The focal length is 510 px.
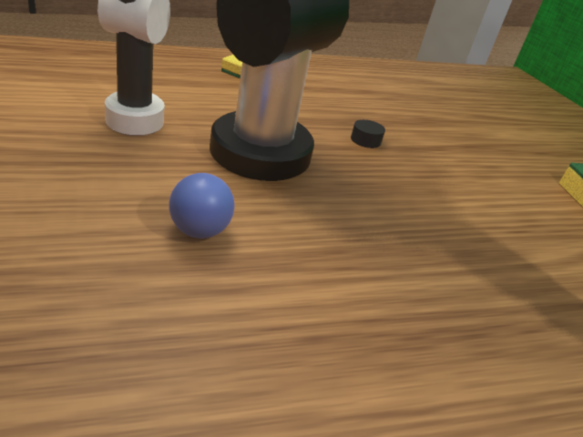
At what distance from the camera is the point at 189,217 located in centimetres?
48.7

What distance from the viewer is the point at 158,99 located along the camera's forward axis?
693mm

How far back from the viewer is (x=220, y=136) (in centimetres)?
64.1

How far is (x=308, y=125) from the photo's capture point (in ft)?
2.596

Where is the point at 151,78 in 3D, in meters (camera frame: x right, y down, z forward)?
(-0.183, -0.183, 0.658)

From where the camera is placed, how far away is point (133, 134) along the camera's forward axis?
2.184 feet

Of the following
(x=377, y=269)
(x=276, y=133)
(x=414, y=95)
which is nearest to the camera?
(x=377, y=269)

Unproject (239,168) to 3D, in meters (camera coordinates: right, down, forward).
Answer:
(-0.065, -0.061, 0.630)

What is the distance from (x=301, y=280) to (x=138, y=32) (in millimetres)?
352

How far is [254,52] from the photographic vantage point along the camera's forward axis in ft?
1.829

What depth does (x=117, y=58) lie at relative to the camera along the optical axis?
63.1 centimetres

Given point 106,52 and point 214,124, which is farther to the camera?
point 106,52

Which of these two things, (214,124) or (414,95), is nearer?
(214,124)

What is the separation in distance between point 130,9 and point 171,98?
0.686ft

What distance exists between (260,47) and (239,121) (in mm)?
113

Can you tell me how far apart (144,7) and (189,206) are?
25.9 cm

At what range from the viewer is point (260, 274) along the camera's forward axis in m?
0.502
